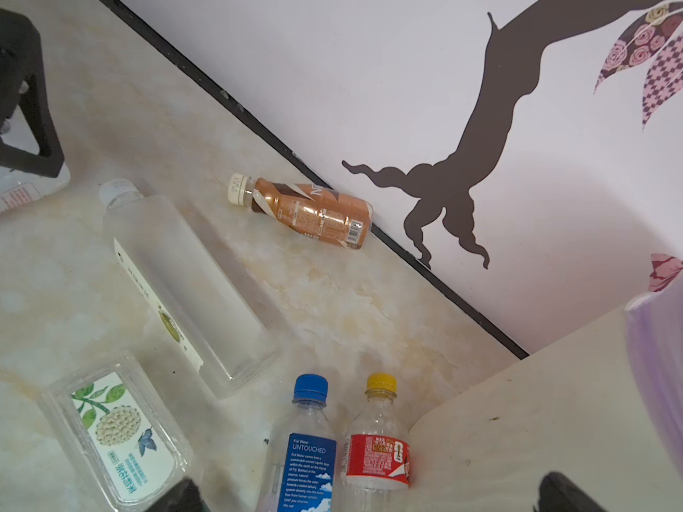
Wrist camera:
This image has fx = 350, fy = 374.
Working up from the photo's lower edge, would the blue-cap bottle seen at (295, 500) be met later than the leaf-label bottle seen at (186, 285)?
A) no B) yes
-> A
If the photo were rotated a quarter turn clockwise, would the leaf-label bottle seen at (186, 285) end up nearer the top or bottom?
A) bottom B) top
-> B
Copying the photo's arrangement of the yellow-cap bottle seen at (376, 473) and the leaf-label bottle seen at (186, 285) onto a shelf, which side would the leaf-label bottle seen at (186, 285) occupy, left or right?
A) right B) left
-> B
